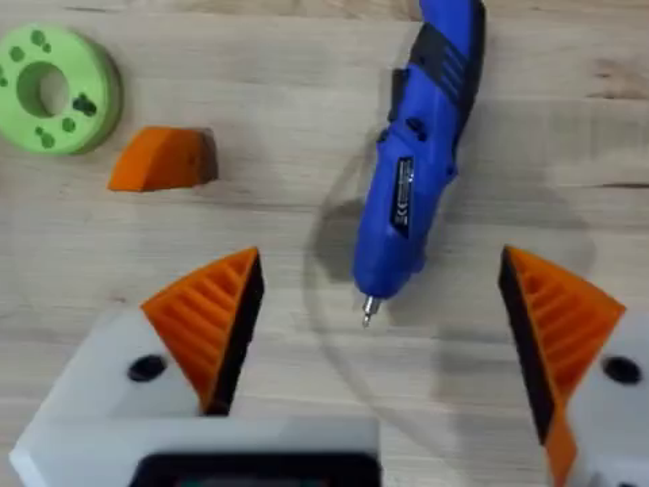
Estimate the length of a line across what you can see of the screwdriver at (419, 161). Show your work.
True size: about 5.3 cm
Endpoints: (375, 151), (456, 170)
Size in pixels = sqrt((456 - 375)^2 + (170 - 151)^2) = 83 px
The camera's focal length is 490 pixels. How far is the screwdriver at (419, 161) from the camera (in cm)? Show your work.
Depth = focal length * true size / size in pixels = 490 * 5.3 / 83 = 31.3 cm
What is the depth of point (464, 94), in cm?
31.1
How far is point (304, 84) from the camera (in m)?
0.348
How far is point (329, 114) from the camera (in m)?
0.350
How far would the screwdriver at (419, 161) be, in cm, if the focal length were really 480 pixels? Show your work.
Depth = focal length * true size / size in pixels = 480 * 5.3 / 83 = 30.7 cm
